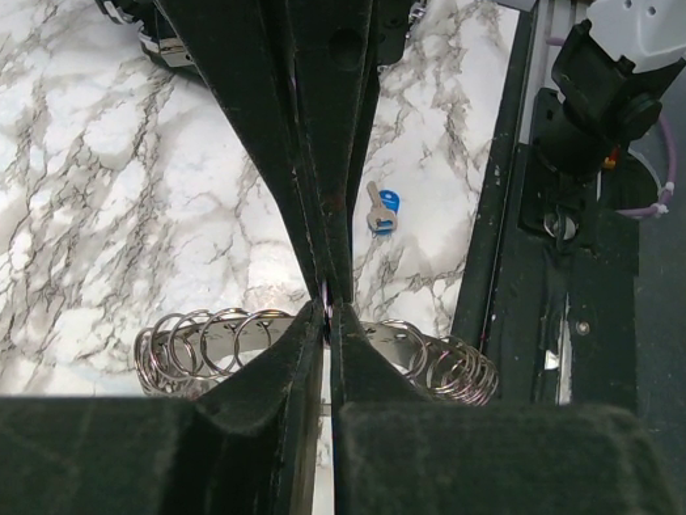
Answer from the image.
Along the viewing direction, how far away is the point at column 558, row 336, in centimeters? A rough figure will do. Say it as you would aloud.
forty-one centimetres

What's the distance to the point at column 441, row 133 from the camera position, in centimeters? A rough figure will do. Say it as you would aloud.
fifty-one centimetres

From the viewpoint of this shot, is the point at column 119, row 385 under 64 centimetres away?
yes

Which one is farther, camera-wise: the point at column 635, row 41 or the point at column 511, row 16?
the point at column 511, row 16

